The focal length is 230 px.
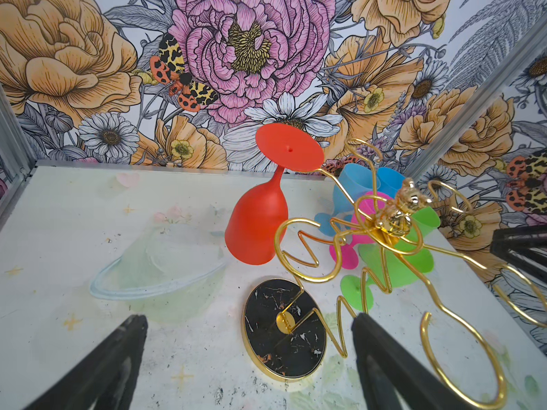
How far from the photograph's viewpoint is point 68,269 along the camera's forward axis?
1.206ft

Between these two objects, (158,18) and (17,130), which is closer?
(158,18)

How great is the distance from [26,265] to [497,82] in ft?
3.888

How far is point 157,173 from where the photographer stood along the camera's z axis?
56.9 centimetres

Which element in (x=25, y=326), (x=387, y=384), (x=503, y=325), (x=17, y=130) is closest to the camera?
(x=387, y=384)

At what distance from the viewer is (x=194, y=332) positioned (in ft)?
1.238

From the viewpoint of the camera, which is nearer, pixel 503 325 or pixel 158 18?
pixel 158 18

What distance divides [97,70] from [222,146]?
31.1 centimetres

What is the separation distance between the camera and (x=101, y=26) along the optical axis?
1.240 feet

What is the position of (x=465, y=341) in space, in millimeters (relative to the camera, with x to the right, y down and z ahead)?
(408, 272, 552)

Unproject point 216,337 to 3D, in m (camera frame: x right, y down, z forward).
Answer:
(-0.097, 0.207, 0.385)

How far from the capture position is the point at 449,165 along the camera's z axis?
845 millimetres

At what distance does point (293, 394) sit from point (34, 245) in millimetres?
500

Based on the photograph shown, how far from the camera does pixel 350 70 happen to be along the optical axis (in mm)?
583

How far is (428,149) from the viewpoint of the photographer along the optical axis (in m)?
0.871

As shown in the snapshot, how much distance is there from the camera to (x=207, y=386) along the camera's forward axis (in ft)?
1.118

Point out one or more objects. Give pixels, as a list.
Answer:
- wine glass rack [395, 216]
- red wine glass [258, 219]

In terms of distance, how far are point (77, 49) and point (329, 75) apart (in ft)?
1.765
